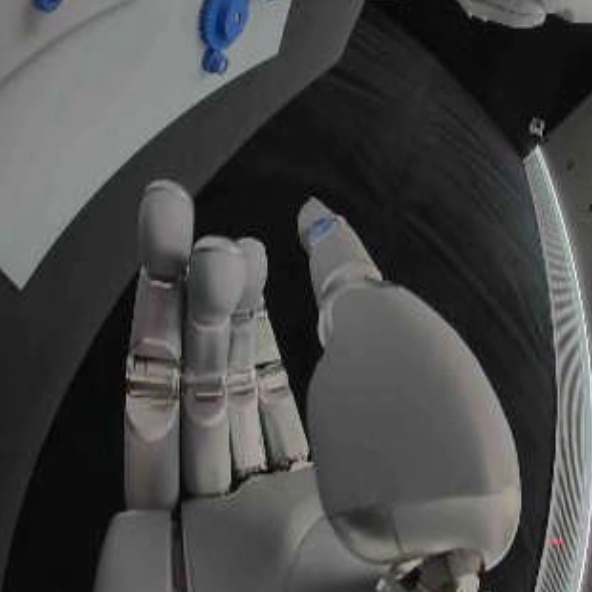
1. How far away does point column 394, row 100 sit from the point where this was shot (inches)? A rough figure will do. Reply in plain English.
52 in or so.
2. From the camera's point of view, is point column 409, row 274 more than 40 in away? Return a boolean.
false
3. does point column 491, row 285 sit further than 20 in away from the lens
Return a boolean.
true
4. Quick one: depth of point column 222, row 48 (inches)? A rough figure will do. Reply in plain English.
Maybe 8 in.
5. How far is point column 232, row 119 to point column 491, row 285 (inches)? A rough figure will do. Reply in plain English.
They're about 50 in apart.
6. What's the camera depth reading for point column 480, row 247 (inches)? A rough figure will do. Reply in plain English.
Roughly 44 in.
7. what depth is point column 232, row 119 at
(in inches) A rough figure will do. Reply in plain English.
Close to 13 in.
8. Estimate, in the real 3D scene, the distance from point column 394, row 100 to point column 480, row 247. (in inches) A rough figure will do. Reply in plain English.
Roughly 34 in.
